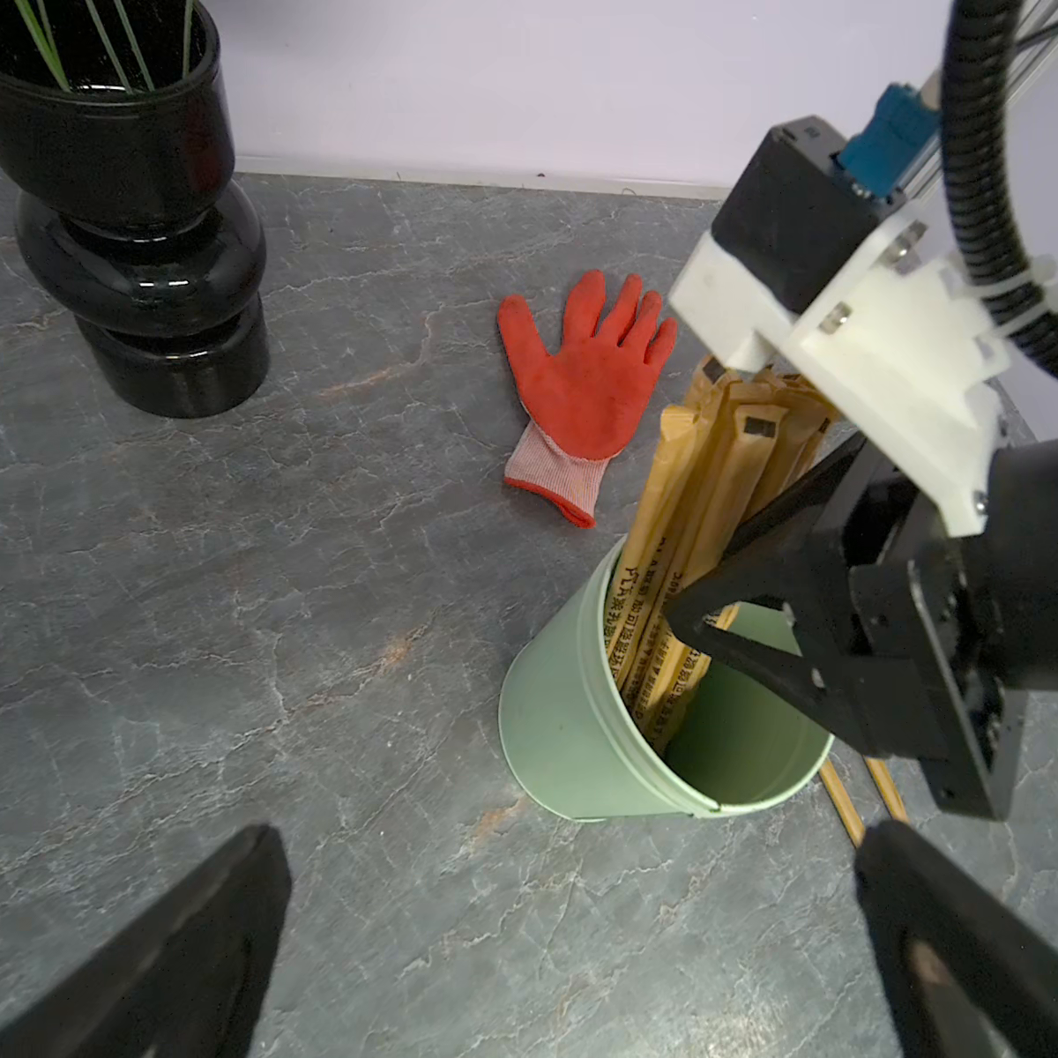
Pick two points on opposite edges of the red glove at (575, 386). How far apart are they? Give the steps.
Actual size ~ 11.0 cm
Endpoints: (506, 355), (642, 416)
Size in the image = sqrt((642 - 506)**2 + (416 - 355)**2) = 149 px
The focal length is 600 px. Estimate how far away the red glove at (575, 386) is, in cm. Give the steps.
Distance from the camera = focal length * actual size / size in the image = 600 * 11.0 / 149 = 44.3 cm
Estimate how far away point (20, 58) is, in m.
0.228
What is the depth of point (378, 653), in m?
0.332
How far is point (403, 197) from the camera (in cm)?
48.2
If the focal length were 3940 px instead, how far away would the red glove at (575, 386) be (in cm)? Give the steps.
Distance from the camera = focal length * actual size / size in the image = 3940 * 11.0 / 149 = 290.9 cm
